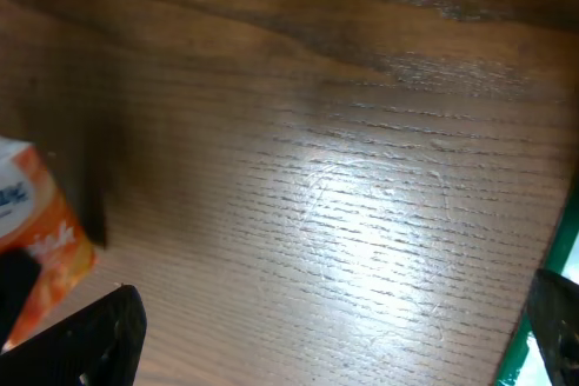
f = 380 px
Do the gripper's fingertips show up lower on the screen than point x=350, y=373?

No

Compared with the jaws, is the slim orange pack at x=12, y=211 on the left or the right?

Left

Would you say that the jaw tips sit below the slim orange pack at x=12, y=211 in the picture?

Yes

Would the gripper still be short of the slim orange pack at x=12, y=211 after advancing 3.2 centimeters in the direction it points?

Yes

